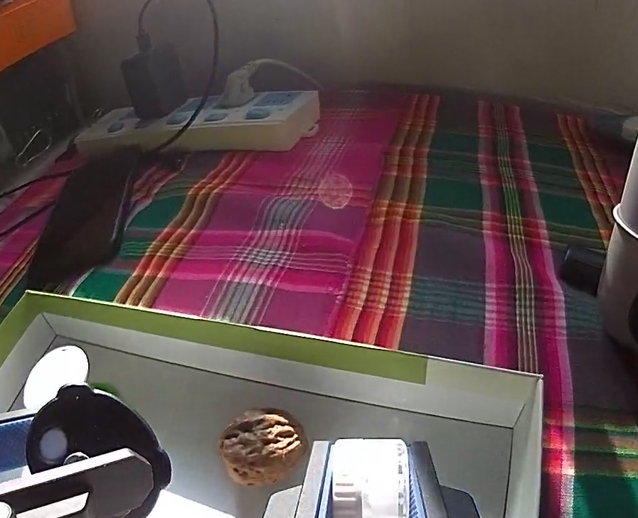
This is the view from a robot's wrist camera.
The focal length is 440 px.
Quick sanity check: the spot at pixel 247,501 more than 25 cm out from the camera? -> No
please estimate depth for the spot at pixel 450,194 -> 27.0 cm
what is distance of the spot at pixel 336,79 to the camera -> 45.3 cm
